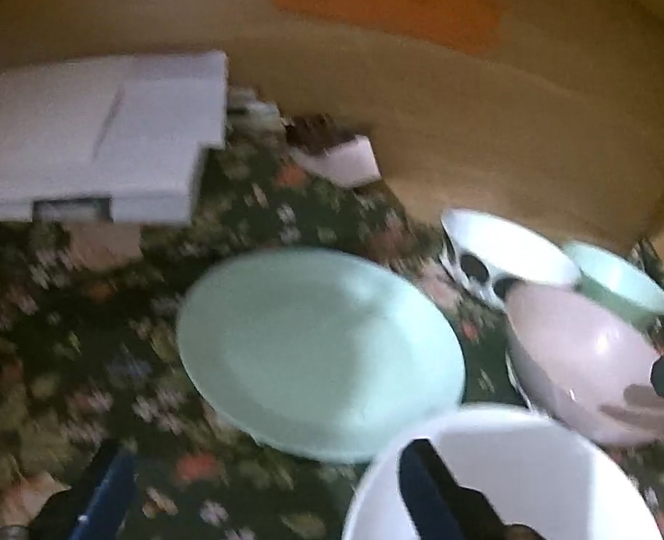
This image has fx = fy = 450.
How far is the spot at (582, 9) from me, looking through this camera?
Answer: Looks like 35.4 cm.
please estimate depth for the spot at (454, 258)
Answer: Roughly 39.8 cm.
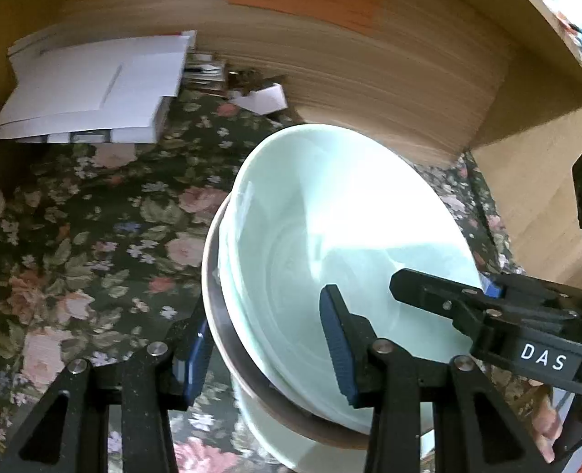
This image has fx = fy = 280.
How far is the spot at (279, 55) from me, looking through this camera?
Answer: Looks like 34.2 cm.
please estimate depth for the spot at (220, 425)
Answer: Roughly 16.0 cm.
